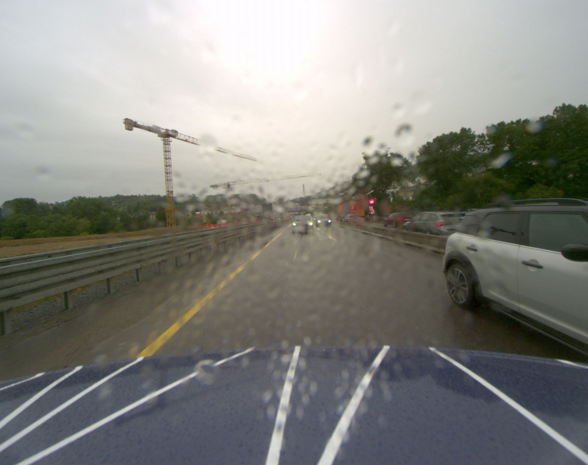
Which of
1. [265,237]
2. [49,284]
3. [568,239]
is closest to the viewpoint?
[568,239]

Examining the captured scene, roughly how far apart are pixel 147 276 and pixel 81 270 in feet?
10.7

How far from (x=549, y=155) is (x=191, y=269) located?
80621 mm

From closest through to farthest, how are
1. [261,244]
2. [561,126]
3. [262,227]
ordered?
1. [261,244]
2. [262,227]
3. [561,126]

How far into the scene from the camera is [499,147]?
63.0 m

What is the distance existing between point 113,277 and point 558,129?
83659 mm

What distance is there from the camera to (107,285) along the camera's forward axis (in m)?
5.79

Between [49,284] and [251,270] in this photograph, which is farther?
[251,270]

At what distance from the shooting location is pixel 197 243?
1021cm

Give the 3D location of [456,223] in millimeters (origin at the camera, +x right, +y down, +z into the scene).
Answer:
(2664, -154, 4253)

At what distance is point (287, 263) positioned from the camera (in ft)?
29.3

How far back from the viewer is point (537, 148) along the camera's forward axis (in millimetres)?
57962

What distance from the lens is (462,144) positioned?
70.0 meters

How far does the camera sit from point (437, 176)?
76.5 meters

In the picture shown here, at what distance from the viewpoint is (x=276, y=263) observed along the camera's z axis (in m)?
9.14

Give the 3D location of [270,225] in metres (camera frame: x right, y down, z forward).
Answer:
(-2.55, -0.85, 28.33)

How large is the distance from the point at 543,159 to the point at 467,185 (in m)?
16.6

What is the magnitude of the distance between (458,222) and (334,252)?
22.7 ft

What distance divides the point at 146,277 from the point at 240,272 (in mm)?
2884

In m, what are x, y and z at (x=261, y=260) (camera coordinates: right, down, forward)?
(-1.23, 1.03, 9.89)

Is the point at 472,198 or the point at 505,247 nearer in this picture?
the point at 505,247

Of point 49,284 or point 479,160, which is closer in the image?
point 49,284

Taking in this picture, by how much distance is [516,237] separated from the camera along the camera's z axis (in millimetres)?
3057
